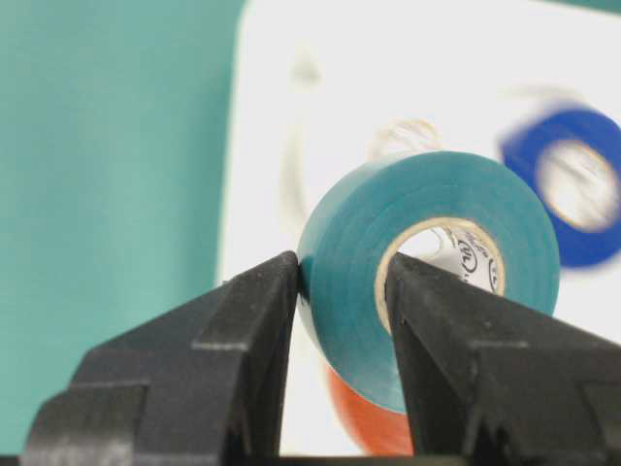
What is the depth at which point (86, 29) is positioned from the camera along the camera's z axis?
0.756 feet

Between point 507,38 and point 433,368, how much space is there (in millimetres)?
204

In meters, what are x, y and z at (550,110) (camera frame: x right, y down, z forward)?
(0.104, -0.057, 0.269)

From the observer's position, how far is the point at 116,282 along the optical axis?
22.3 cm

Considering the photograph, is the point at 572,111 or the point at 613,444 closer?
the point at 613,444

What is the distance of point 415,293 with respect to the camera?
0.112 metres

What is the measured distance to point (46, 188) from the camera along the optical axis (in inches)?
8.59

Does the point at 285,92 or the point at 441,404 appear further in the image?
the point at 285,92

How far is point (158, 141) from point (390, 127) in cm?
9.1

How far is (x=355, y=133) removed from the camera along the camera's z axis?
248 millimetres

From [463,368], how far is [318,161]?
0.169 meters

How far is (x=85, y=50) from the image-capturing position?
22.9 centimetres

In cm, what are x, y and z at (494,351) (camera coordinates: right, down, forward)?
(2.5, 1.5, 8.4)

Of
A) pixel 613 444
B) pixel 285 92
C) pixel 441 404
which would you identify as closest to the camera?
pixel 613 444

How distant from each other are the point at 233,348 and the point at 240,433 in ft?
0.038

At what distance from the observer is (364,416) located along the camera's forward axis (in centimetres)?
22.1

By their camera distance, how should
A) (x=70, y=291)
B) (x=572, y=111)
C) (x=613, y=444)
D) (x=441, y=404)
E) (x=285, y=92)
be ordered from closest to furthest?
1. (x=613, y=444)
2. (x=441, y=404)
3. (x=70, y=291)
4. (x=285, y=92)
5. (x=572, y=111)

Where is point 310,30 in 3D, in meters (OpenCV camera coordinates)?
(0.001, -0.078, 0.234)

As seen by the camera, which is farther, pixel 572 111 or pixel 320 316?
pixel 572 111

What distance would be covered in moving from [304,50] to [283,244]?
0.072 metres

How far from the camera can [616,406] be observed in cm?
7.7

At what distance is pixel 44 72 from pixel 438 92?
15.2cm

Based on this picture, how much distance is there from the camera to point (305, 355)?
23.8cm
